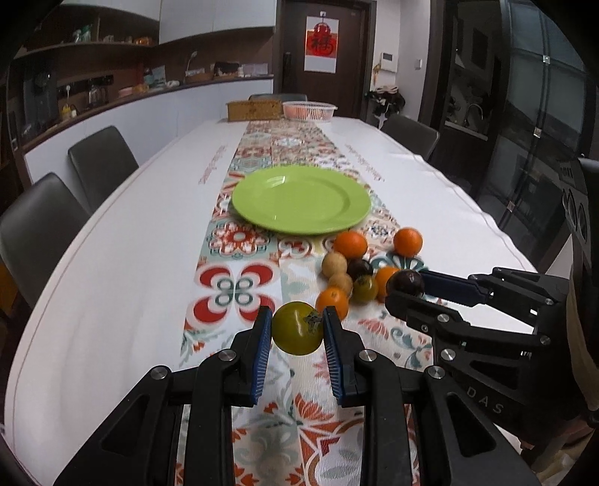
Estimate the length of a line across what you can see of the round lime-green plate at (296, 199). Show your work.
Physical size ≈ 21.7 cm
Edge pixels: (232, 197), (370, 202)
Size in pixels = √((370 − 232)² + (202 − 197)²) = 138 px
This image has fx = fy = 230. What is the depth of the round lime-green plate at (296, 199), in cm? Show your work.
Distance = focal length × physical size / size in pixels = 230 × 21.7 / 138 = 36.2 cm
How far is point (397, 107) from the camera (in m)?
1.728
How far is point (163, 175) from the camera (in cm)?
47.0
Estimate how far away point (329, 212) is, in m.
0.346
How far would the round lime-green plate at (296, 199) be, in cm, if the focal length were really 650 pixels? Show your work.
Distance = focal length × physical size / size in pixels = 650 × 21.7 / 138 = 102.2 cm
